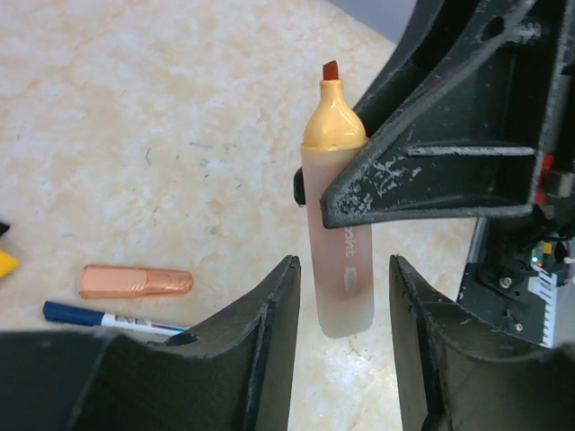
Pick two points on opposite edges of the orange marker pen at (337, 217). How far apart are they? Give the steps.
Actual size ≈ 10.2 cm
Opposite edges: (330, 62), (343, 336)
Apparent size = √((343 − 330)² + (336 − 62)²) = 274 px
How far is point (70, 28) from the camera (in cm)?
42.7
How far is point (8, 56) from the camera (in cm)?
38.5
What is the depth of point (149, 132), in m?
0.402
